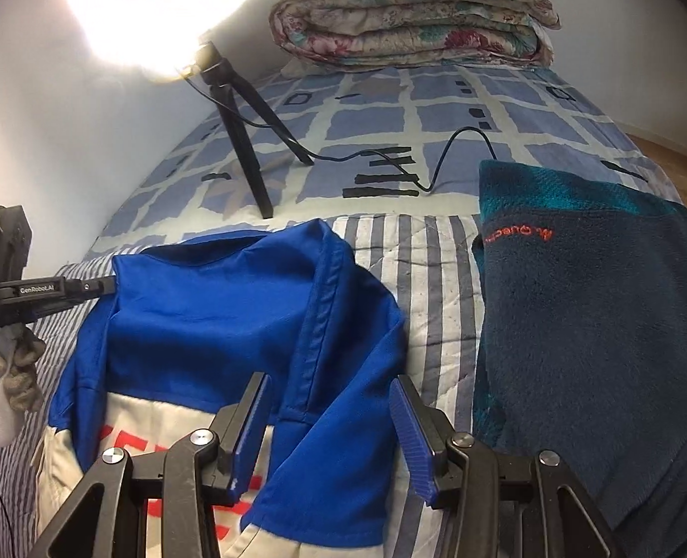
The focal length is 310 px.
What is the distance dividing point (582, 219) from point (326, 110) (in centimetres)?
51.9

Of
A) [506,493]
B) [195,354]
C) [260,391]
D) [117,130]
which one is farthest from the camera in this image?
[117,130]

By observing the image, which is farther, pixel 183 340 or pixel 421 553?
pixel 183 340

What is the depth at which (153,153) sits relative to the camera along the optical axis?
62.3cm

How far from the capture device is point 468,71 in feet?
1.944

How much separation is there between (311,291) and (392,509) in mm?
141

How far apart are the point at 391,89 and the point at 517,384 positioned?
2.097 ft

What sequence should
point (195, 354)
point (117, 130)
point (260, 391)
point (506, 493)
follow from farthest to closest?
point (117, 130) > point (195, 354) > point (260, 391) > point (506, 493)

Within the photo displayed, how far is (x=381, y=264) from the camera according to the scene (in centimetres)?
24.1

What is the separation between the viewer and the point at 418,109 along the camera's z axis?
1.535ft

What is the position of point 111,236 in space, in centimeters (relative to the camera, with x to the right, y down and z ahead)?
(-42.1, -8.6, 44.5)

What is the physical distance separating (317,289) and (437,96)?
1.677 feet

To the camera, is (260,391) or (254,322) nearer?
(260,391)

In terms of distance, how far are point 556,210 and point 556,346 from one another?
7.7 cm

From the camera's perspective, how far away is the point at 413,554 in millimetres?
109

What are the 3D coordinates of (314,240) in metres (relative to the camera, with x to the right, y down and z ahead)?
(-0.020, -0.027, 0.217)

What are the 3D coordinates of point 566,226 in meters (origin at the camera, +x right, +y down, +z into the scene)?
(0.123, -0.030, 0.135)

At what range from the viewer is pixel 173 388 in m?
0.193

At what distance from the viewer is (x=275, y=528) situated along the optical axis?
11.1cm

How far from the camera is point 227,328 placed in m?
0.193

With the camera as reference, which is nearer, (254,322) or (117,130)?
(254,322)

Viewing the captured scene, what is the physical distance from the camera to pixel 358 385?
155 mm

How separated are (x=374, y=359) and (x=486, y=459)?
0.105 meters
